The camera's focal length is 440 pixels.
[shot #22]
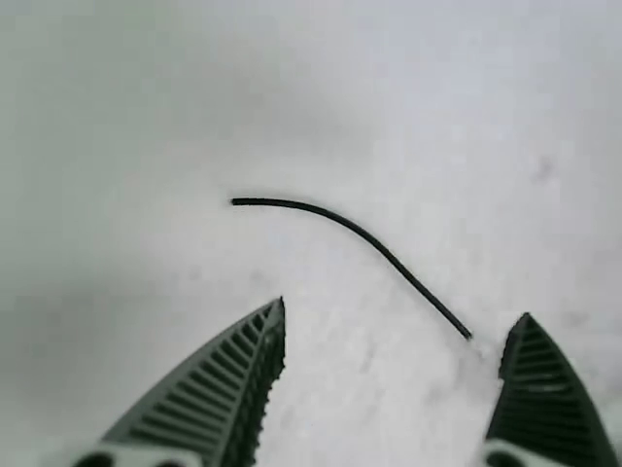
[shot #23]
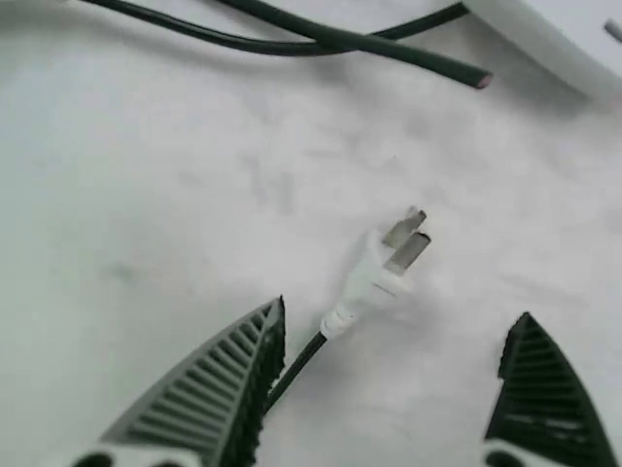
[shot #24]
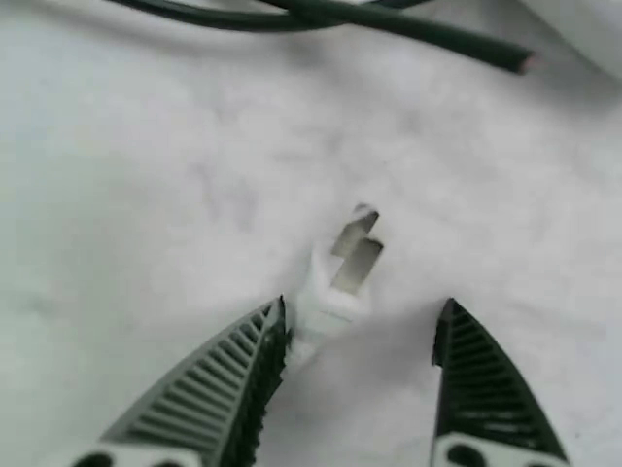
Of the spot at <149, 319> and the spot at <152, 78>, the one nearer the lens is the spot at <152, 78>.
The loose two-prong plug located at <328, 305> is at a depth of 12.8 centimeters.
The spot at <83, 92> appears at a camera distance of 12.1 centimeters.
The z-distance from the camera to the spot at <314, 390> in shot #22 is 20.7 centimeters.
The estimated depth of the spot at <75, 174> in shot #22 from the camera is 20.6 centimeters.
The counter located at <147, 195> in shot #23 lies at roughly 16.5 centimeters from the camera.
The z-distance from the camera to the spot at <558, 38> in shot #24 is 10.4 centimeters.
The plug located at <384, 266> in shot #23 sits 15.5 centimeters from the camera.
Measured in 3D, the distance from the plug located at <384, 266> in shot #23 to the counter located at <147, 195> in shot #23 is 9.2 centimeters.
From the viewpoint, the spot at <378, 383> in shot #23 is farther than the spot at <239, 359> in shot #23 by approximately 7.6 centimeters.
